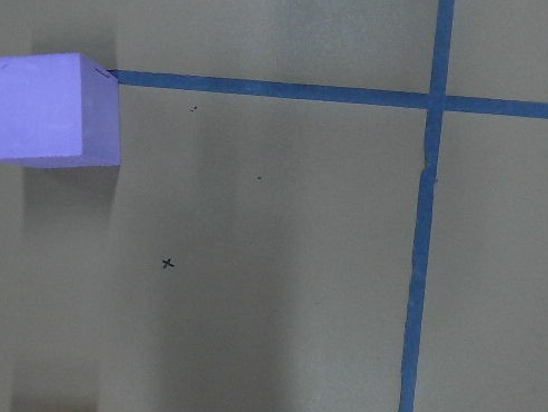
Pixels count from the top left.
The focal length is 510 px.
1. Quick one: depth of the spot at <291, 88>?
~34.4 cm
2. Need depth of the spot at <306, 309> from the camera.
~34.2 cm
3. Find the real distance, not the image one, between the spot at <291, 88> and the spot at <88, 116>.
~13.2 cm
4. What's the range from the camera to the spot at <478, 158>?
~33.6 cm
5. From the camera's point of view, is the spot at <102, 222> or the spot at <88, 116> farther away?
The spot at <102, 222>
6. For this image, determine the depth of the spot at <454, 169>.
~33.7 cm
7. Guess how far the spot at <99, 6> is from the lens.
~35.3 cm
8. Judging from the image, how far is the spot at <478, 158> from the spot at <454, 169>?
~1.7 cm
